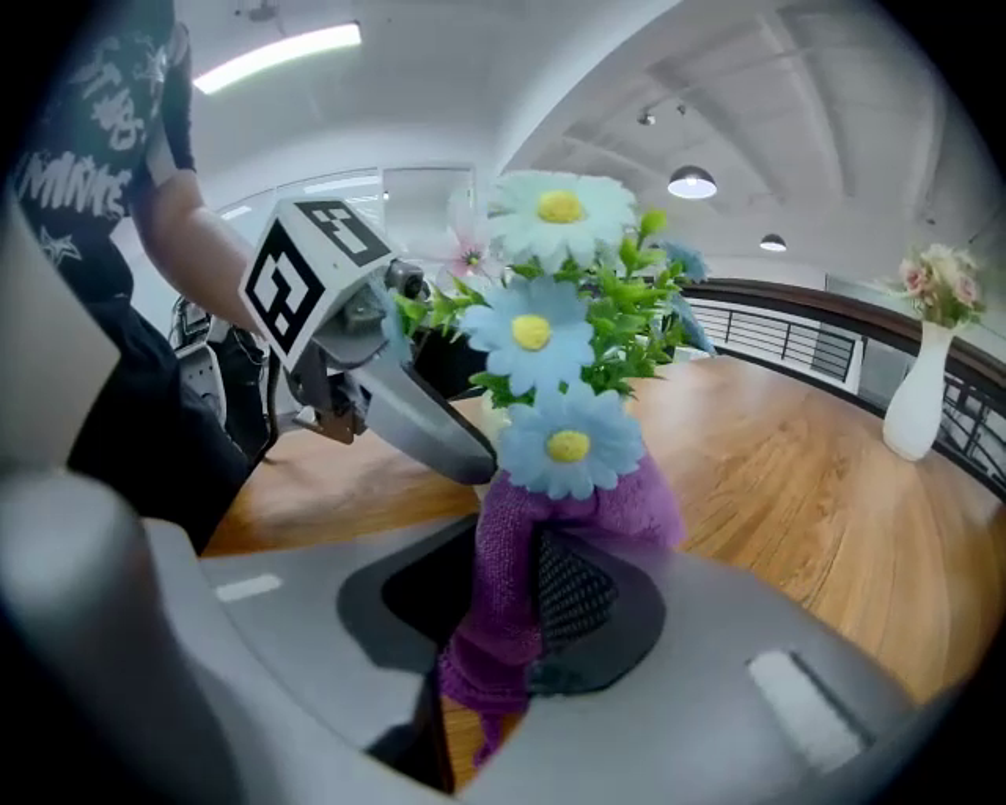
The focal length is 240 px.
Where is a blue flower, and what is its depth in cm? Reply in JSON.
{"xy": [568, 444], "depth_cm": 9.3}
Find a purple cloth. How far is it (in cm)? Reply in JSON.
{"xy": [522, 590], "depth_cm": 8.3}
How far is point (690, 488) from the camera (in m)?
0.157
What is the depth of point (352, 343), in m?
0.107
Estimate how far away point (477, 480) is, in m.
0.123
